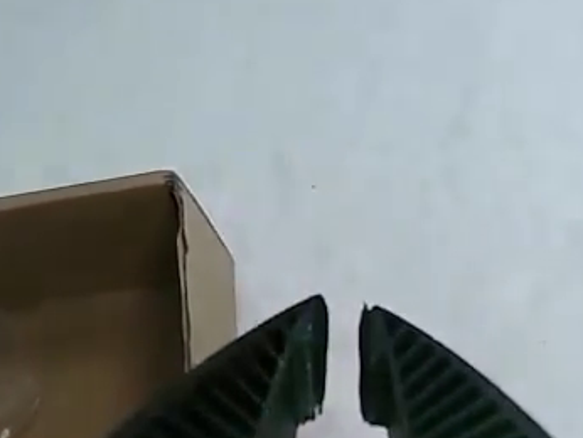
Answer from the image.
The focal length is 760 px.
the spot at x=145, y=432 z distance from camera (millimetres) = 104
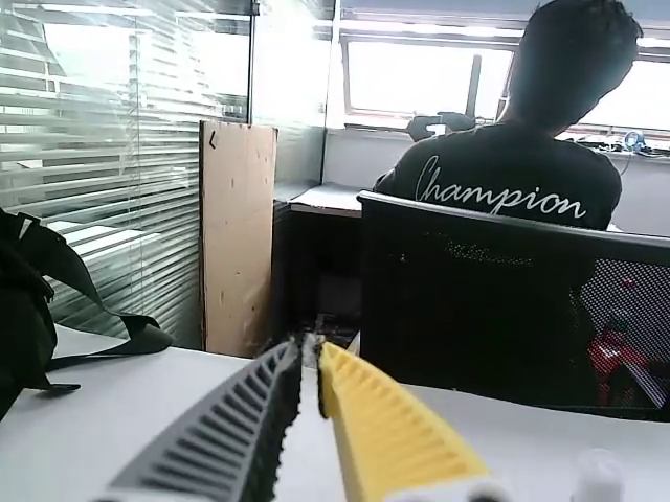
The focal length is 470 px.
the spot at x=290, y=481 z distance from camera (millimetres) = 317
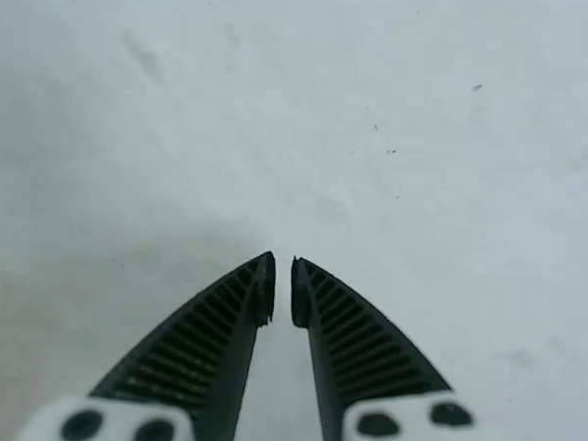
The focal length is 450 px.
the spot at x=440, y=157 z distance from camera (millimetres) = 147
